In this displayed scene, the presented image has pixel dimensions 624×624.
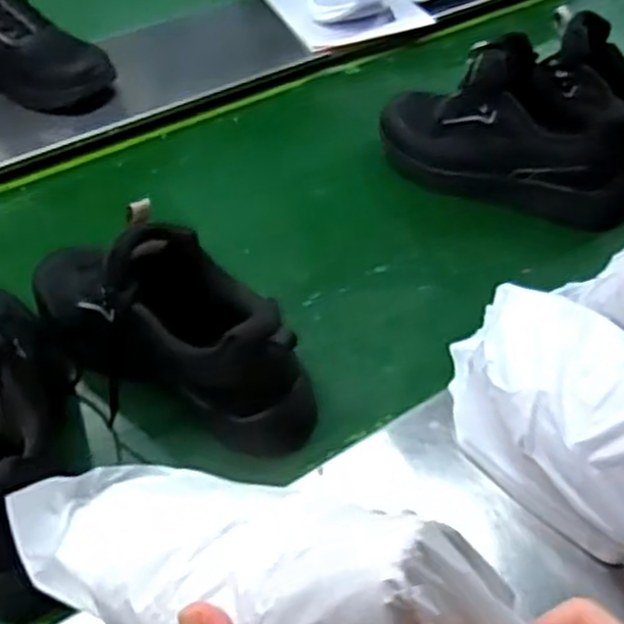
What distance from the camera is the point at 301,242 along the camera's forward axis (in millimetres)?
804

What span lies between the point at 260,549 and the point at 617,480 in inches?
10.01

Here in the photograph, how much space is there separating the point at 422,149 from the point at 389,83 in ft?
0.636

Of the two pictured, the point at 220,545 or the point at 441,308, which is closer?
the point at 220,545

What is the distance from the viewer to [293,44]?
3.471 ft

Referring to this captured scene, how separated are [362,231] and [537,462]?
370mm

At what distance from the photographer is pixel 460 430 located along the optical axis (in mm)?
555

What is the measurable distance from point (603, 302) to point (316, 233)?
348 millimetres

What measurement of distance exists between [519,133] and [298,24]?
0.432m

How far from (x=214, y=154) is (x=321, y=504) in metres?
0.670

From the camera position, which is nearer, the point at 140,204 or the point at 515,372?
the point at 515,372

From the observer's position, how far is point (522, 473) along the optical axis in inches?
19.95

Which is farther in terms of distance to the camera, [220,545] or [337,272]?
[337,272]

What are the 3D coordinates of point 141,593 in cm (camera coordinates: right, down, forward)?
(-7.0, 11.7, 32.8)

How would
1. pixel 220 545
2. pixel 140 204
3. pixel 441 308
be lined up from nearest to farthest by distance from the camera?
pixel 220 545 < pixel 140 204 < pixel 441 308

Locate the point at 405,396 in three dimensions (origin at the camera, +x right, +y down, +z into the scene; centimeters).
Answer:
(8.1, 7.1, 63.4)

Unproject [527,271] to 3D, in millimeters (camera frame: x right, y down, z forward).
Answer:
(214, -41, 722)

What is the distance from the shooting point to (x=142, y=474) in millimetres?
404

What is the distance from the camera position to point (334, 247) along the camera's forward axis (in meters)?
0.782

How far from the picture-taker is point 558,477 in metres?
0.475

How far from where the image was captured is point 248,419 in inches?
23.44

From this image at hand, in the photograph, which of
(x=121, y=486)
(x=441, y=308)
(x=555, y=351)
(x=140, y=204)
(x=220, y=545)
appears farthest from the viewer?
(x=441, y=308)

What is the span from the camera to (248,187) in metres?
0.885
